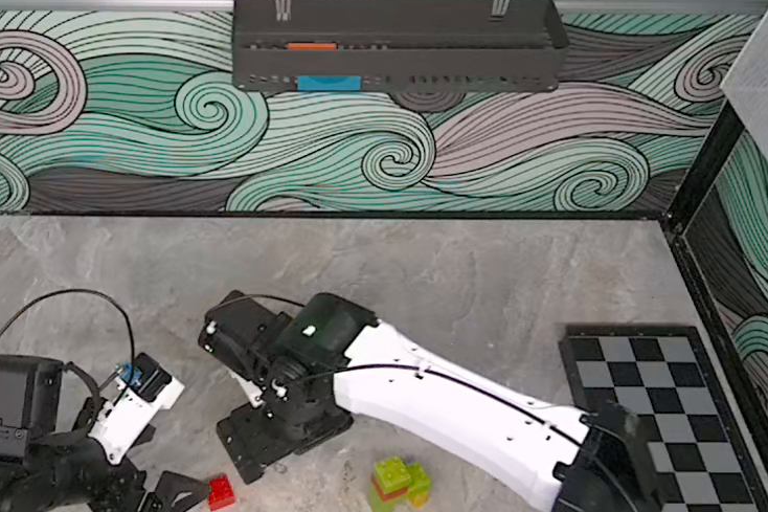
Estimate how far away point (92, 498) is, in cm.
66.1
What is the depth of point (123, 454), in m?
0.664
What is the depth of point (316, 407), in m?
0.664
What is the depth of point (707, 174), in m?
1.184
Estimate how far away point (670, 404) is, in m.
0.967
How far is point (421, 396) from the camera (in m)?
0.552
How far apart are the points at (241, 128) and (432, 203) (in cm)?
34.4
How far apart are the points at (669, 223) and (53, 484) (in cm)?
107.3
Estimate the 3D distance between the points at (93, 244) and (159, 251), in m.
0.107
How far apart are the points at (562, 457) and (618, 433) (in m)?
0.042
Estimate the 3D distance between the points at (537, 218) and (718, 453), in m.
0.467
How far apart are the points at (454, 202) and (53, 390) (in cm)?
81.8
